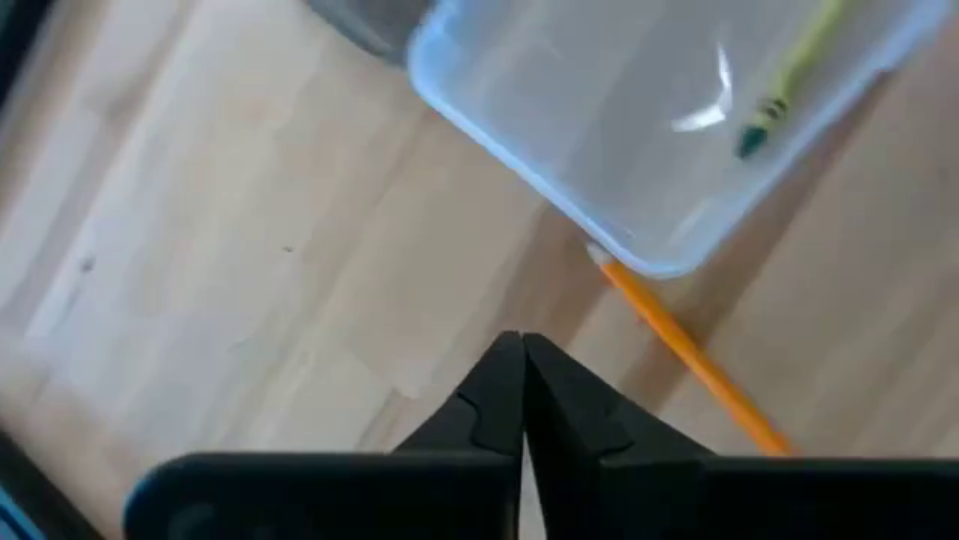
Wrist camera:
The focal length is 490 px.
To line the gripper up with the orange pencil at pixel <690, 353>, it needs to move 7.0 cm right.
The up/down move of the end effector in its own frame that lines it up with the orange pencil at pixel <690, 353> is 3.7 cm down.
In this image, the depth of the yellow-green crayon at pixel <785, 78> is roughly 18.0 cm.
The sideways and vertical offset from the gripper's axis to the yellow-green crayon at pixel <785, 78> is 10.3 cm right and 6.3 cm up.
